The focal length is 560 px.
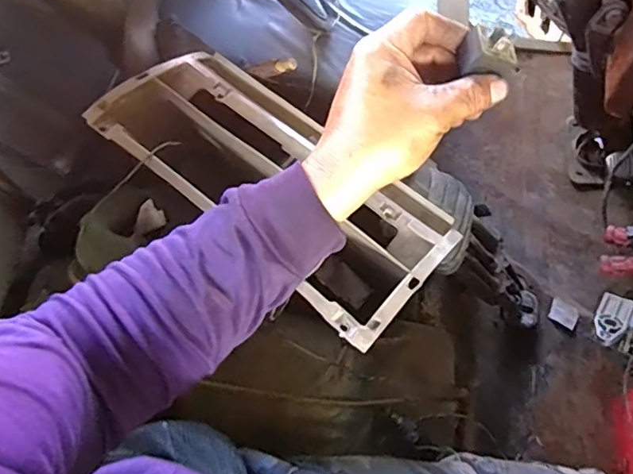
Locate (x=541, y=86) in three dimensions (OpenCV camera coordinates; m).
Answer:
(0.497, -0.332, 1.181)

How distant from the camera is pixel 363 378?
0.66 meters

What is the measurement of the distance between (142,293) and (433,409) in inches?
18.54

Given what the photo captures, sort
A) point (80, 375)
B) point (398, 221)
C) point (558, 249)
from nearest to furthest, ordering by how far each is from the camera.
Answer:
point (80, 375) → point (398, 221) → point (558, 249)

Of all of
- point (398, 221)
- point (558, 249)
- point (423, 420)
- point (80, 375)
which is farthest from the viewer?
point (558, 249)

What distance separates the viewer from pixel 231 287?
0.37 m

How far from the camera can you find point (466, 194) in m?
0.73

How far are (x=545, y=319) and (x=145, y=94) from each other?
76.6 cm

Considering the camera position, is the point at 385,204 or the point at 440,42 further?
the point at 385,204

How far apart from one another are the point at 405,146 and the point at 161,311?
0.604 ft

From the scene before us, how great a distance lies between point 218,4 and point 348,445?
0.63 metres

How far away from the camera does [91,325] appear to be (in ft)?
1.18

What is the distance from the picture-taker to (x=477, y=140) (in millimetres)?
1108

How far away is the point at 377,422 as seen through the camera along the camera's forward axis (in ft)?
2.18

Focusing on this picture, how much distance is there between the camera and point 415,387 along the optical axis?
28.01 inches

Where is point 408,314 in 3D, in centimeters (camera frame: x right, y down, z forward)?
(12.8, 10.3, 77.7)

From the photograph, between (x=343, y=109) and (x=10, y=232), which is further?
(x=10, y=232)

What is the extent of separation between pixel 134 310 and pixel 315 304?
0.22 meters

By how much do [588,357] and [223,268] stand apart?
2.679 ft

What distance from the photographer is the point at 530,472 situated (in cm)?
58.2

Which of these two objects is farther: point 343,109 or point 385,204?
point 385,204

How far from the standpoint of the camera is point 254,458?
1.800 feet

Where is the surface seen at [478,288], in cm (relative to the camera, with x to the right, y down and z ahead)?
(27.6, 8.4, 94.5)
